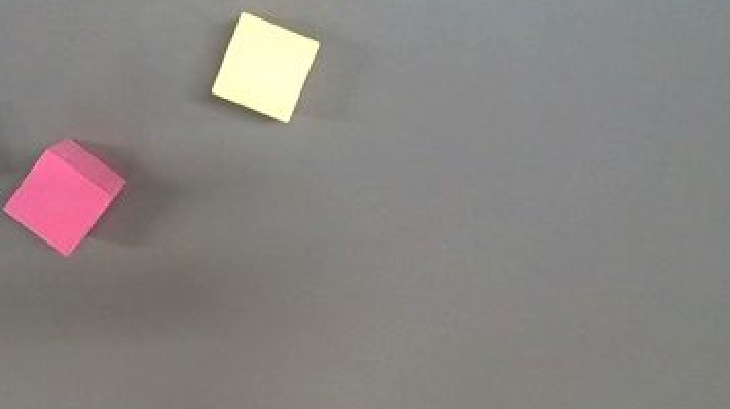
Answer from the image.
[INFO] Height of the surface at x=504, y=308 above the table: 0.0 cm
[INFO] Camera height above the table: 63.5 cm
